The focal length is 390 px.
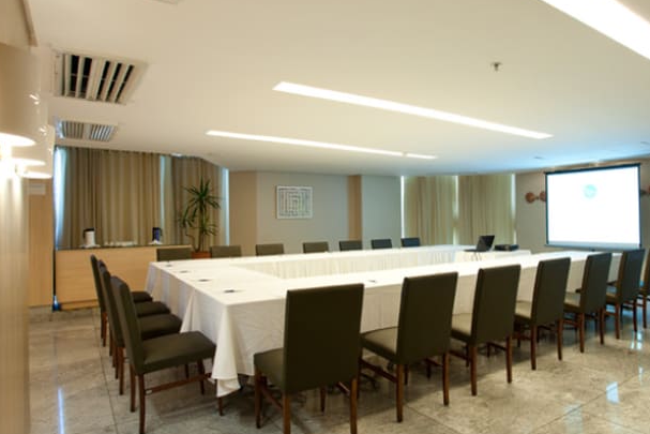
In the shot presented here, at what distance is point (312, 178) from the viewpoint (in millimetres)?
9450

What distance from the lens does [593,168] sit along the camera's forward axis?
7.43 meters

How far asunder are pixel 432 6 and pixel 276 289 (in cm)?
214

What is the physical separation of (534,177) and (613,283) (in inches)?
187

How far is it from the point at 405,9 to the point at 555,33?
96cm

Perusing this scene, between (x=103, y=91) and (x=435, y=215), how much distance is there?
8.82 meters

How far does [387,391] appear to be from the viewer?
9.91 feet

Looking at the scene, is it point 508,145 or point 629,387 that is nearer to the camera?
point 629,387

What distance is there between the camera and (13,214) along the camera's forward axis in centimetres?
194

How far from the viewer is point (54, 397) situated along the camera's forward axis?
10.2 feet

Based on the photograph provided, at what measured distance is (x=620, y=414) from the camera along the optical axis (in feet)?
8.40

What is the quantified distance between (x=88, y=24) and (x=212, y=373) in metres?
2.15

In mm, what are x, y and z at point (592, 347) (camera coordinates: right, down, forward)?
(2711, 1321, 3896)

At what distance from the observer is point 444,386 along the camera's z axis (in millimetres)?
2781

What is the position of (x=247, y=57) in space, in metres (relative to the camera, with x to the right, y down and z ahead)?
(-0.51, -1.06, 2.60)

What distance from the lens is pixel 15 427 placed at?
6.21ft

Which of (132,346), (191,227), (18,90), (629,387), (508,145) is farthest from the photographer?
(191,227)

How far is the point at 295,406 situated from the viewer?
2811 mm

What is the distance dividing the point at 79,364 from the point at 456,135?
4875 millimetres

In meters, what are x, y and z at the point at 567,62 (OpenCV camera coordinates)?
(1.68, -1.07, 2.64)

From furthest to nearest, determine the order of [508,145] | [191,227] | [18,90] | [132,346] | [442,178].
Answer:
[442,178] → [191,227] → [508,145] → [132,346] → [18,90]

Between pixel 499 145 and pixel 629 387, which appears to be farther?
pixel 499 145
